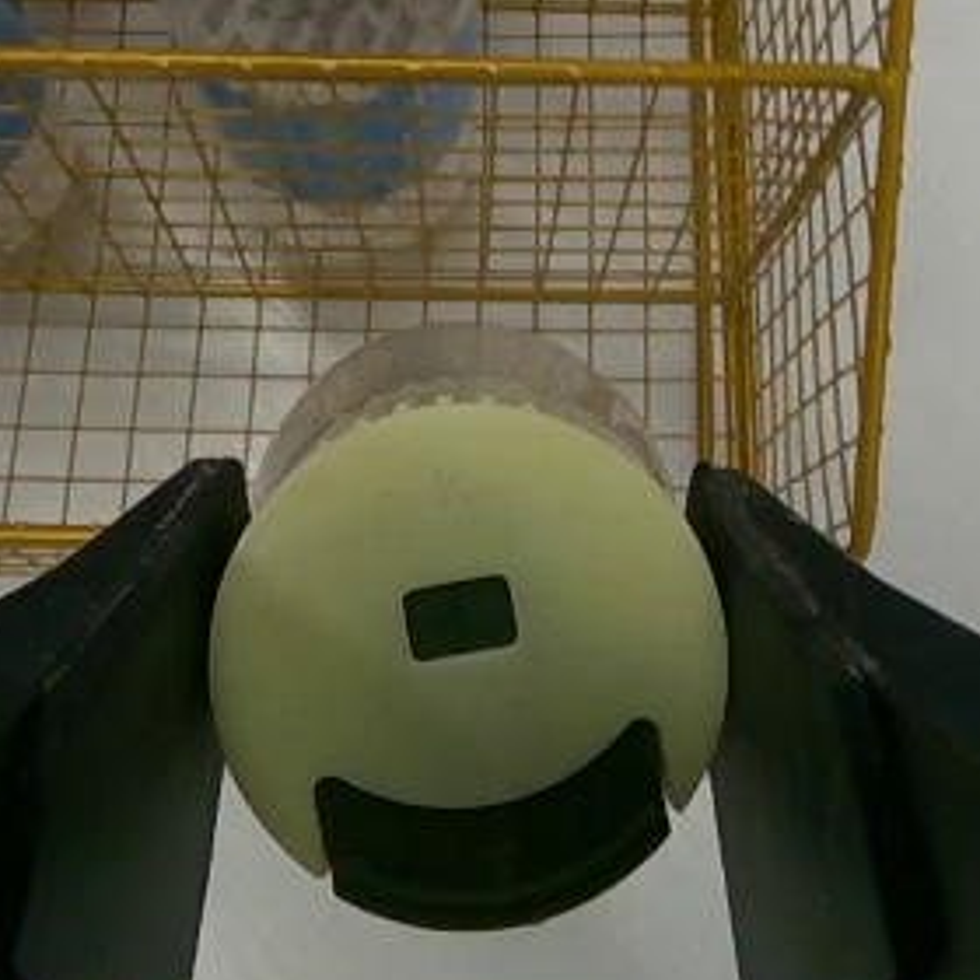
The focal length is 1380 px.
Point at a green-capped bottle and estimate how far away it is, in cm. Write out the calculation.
Pixel: (470, 687)
Edge pixels: (467, 327), (467, 929)
Size in the image = 929 − 327 = 602 px
Real size ≈ 5.5 cm
Depth = focal length × real size / size in the image = 1380 × 5.5 / 602 = 12.6 cm
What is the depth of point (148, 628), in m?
0.11
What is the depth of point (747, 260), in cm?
32.1
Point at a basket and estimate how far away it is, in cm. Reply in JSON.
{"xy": [407, 78], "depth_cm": 21.5}
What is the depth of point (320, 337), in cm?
36.0
